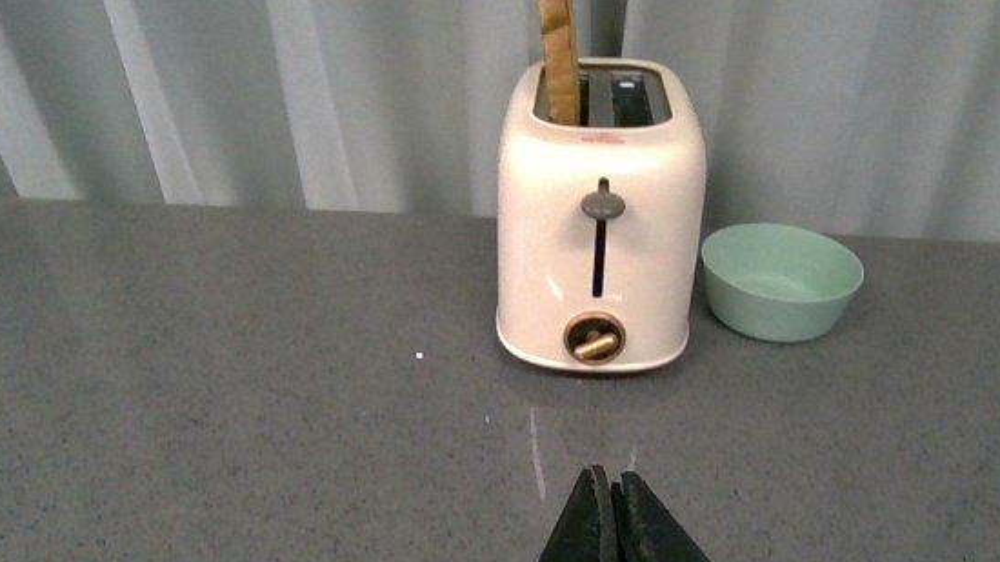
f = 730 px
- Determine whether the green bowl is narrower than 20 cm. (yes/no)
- Yes
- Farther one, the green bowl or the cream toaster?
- The green bowl
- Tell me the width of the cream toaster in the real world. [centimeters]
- Approx. 12.3 cm
